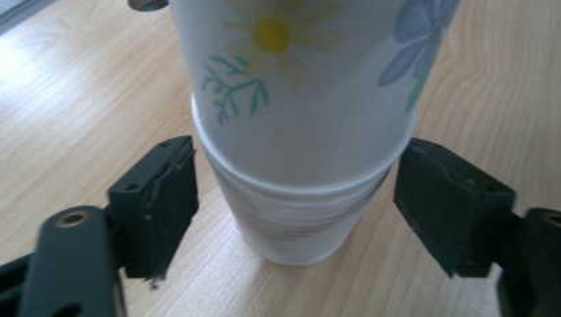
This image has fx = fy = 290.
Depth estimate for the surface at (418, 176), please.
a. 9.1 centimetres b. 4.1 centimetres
a
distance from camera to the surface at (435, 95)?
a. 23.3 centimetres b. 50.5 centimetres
a
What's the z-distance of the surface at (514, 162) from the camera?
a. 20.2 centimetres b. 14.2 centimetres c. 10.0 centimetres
a
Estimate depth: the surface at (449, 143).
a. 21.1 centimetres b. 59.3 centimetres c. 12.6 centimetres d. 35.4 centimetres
a
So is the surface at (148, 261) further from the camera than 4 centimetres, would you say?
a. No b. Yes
b
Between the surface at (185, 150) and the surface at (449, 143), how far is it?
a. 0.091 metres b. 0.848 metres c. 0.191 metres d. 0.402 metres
c
